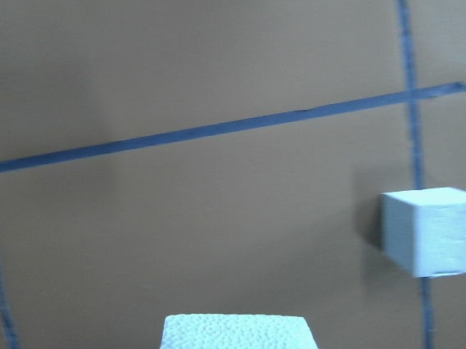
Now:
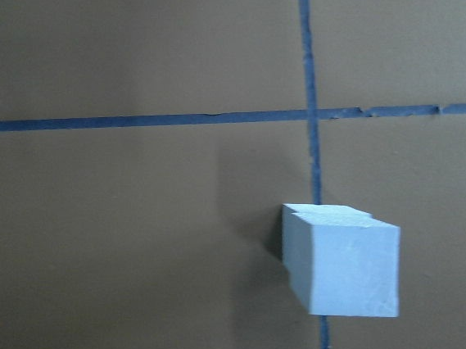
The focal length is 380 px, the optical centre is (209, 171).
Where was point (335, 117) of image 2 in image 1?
[434, 95]
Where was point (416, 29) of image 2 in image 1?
out of view
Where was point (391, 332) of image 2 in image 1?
out of view
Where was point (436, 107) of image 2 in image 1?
out of view
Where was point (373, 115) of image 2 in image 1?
out of view
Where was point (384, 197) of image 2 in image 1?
out of view
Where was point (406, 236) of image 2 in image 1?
out of view
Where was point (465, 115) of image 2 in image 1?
out of view
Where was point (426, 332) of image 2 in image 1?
out of view
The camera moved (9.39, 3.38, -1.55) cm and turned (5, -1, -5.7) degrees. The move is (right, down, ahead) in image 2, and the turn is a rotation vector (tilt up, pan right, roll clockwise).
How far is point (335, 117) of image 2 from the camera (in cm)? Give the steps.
Same point in image 1: (434, 95)
Lens distortion: small
Without the rotation = (434, 95) rotated by (-5, 1, 5.7) degrees = (445, 151)
Shift in x = 445 − 335 = 110 px
Pixels from centre = 445 − 209 = 236 px
Depth = (focal length × move right − pixels from centre × move ahead) ÷ shift = (380 × 9.39 − 236 × (-1.55)) ÷ 110 = (3568.2 − (-365.8)) ÷ 110 = 3934 ÷ 110 = 35.8 cm
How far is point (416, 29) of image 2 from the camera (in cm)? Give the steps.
Same point in image 1: out of view, so can't triangulate
Depth by eye ≈ 35.4 cm
